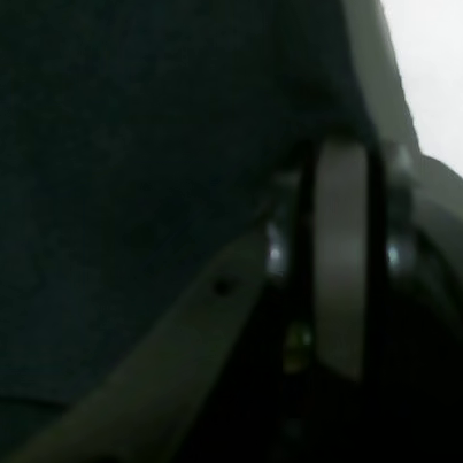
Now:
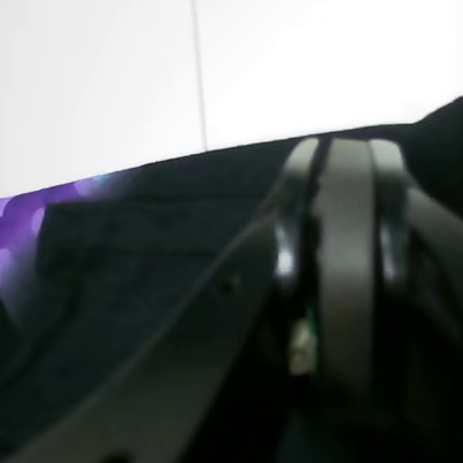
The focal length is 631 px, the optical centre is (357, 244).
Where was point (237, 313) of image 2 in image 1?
on the gripper
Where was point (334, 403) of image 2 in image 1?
on the gripper
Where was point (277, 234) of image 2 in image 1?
on the gripper
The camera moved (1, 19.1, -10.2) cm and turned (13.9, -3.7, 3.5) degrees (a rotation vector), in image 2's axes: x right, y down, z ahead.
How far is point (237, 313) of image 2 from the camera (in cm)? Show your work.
In image 1: it moves with the camera, so can't triangulate
Depth ~ 8.2 cm
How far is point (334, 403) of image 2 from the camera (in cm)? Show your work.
In image 1: it moves with the camera, so can't triangulate
Depth ~ 9.8 cm
